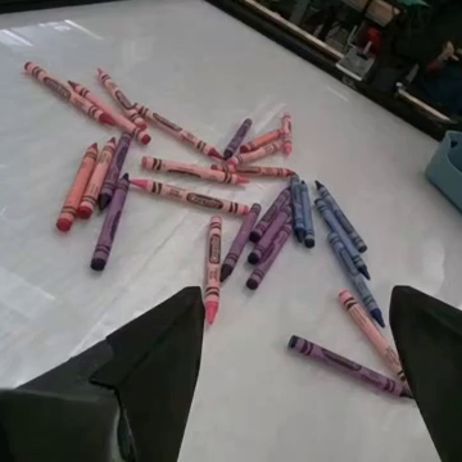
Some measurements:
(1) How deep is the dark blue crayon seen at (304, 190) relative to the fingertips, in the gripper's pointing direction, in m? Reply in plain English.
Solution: Along where the gripper points, the separation between its tips and the dark blue crayon seen at (304, 190) is 0.251 metres.
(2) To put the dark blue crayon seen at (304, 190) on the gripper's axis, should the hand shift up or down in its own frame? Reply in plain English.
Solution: In the tool frame, pointing straight at the dark blue crayon seen at (304, 190) requires the gripper to move down.
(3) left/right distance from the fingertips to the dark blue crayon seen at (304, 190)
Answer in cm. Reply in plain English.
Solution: For the fingers to line up with the dark blue crayon seen at (304, 190), the hand should shift 2.9 centimetres to the right.
